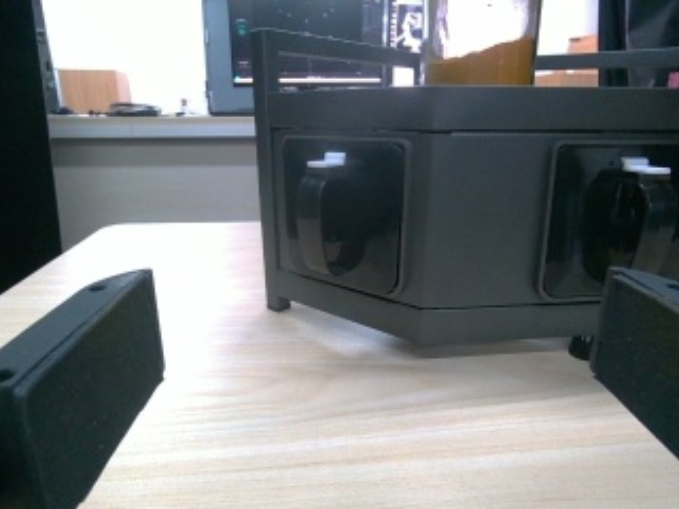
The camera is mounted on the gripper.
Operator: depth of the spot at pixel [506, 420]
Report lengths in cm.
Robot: 18.5
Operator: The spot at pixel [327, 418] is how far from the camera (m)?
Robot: 0.184
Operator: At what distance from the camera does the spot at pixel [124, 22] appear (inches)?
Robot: 130.0
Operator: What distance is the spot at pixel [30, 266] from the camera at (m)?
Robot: 1.236
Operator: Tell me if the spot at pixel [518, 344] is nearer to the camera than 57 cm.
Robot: Yes.
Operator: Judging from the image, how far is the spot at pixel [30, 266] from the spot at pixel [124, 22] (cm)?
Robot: 278.2
